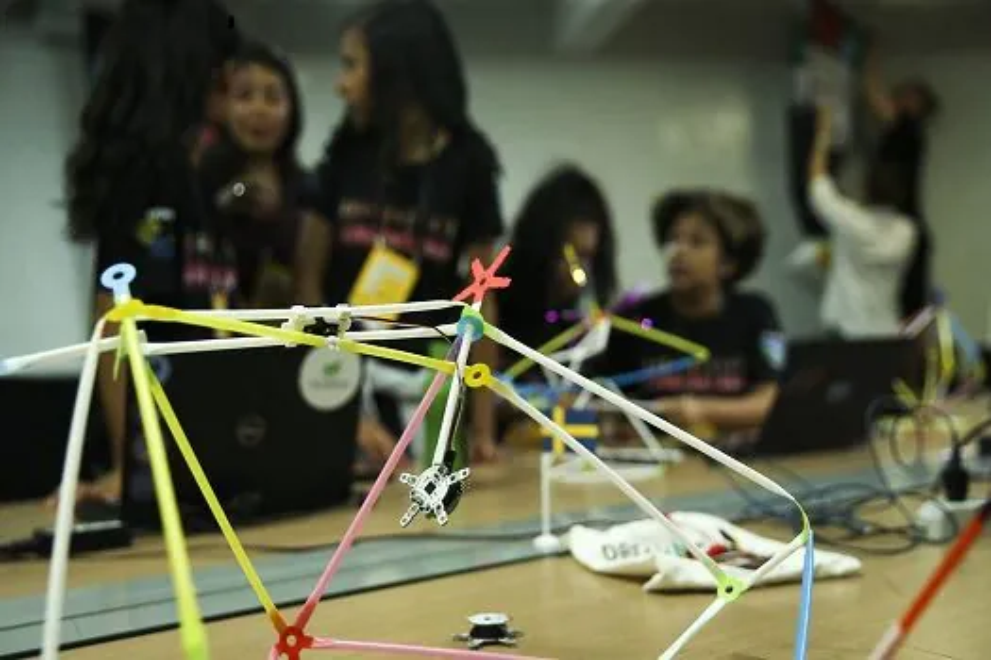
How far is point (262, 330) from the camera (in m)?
0.520
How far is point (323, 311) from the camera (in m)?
0.553
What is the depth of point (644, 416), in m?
0.612
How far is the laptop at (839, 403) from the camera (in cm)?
145.1
